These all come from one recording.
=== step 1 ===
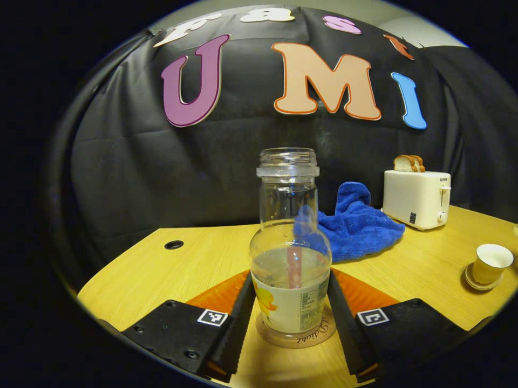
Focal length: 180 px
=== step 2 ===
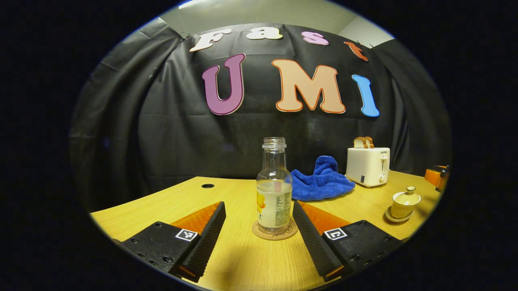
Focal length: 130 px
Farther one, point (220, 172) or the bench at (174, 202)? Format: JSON {"answer": "point (220, 172)"}
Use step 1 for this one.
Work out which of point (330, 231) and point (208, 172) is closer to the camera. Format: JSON {"answer": "point (330, 231)"}
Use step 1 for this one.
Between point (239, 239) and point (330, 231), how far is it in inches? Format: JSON {"answer_in": 7.8}
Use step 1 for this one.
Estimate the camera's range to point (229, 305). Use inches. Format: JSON {"answer_in": 3.3}
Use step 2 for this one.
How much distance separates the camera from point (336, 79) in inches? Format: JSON {"answer_in": 18.8}
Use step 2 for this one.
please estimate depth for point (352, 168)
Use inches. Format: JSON {"answer_in": 17.1}
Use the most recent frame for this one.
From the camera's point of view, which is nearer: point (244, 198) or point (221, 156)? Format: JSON {"answer": "point (244, 198)"}
